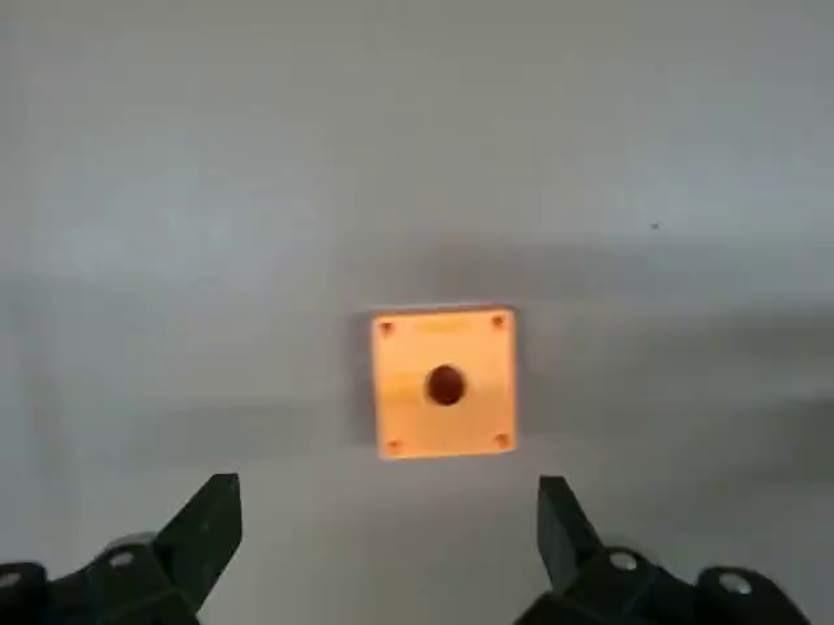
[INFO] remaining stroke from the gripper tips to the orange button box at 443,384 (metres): 0.111
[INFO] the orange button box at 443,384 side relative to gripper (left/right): right
